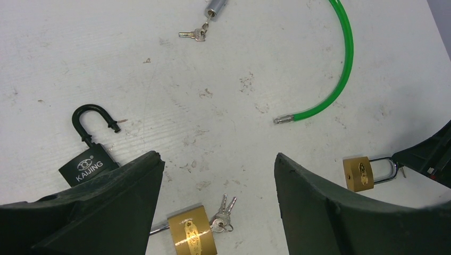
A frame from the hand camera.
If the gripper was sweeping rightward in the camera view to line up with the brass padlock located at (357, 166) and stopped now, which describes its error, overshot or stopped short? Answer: stopped short
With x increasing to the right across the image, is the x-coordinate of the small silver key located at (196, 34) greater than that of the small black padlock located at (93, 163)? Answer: yes
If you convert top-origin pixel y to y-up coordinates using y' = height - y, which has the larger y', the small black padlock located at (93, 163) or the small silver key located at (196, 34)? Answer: the small silver key
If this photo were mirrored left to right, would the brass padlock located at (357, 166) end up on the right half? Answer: no
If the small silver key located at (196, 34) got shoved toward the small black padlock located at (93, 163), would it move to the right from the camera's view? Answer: no
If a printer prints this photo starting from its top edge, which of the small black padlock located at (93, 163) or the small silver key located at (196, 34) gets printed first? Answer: the small silver key
